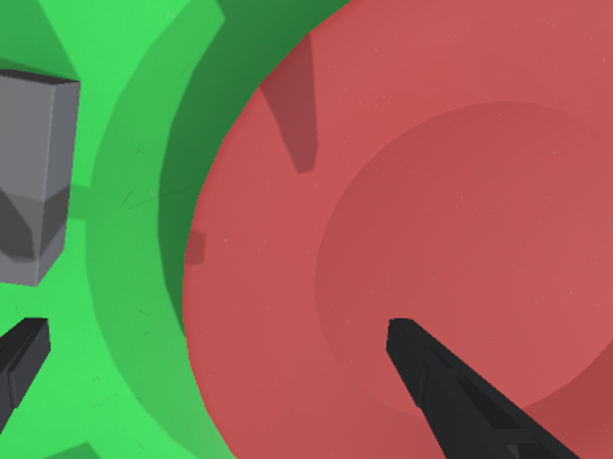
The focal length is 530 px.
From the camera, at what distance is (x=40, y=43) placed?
145 millimetres

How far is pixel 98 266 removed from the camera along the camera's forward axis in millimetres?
167

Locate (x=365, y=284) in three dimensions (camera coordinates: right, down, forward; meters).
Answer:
(0.019, 0.018, 0.183)

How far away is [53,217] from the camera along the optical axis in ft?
0.46

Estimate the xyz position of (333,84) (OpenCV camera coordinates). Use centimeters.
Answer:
(0.7, -4.0, 15.0)

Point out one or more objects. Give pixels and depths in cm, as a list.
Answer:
- block (15, 174): 12.5 cm
- plate (483, 219): 18.5 cm

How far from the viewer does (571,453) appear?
8.8 centimetres

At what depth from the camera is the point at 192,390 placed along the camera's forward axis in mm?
187

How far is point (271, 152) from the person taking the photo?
0.15m

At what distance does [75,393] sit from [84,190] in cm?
7.4

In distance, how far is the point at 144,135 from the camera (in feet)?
0.52

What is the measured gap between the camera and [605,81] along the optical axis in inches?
6.83

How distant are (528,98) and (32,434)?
20.1 cm
